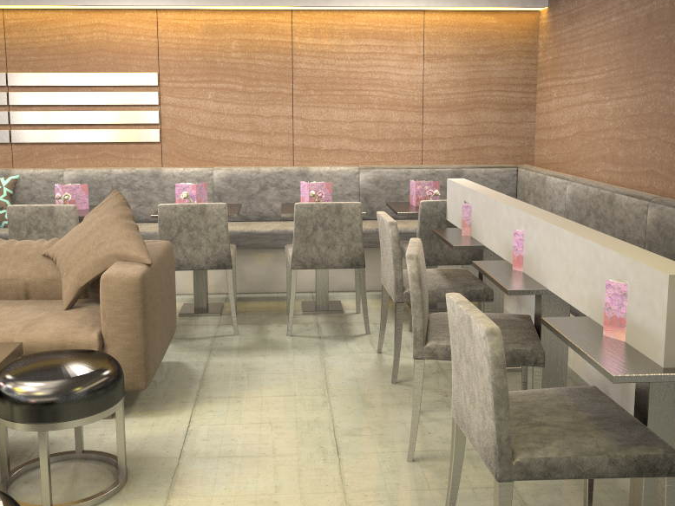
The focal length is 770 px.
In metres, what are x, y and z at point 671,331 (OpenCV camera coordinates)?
(0.80, 0.19, 1.87)

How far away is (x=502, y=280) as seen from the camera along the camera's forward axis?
9.22 feet

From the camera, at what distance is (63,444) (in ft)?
9.74

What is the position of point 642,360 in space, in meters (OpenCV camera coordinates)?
(0.76, 0.27, 1.94)

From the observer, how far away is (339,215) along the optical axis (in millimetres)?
4237

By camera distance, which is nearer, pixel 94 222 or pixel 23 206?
pixel 94 222

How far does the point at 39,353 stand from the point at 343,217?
1984 mm

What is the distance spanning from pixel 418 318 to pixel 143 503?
3.67 feet

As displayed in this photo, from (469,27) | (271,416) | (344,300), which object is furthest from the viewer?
(469,27)

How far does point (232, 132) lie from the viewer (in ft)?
18.4

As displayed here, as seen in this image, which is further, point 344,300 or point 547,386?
point 344,300

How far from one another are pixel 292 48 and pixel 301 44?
0.07 meters

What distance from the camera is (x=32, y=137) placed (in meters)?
5.48

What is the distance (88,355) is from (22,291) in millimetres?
1067

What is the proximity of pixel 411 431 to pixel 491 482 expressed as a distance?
33 cm

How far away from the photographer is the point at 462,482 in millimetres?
2688

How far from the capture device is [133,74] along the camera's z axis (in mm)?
5452

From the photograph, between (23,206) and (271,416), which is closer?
(271,416)

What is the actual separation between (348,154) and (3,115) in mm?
2502

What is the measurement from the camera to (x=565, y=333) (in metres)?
2.17

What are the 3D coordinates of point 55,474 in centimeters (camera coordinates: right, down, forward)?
(-100, 78, 274)

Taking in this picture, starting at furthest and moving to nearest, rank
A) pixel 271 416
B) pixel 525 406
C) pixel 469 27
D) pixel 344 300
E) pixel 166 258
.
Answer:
pixel 469 27 > pixel 344 300 > pixel 166 258 > pixel 271 416 > pixel 525 406

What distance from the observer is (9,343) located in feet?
9.41
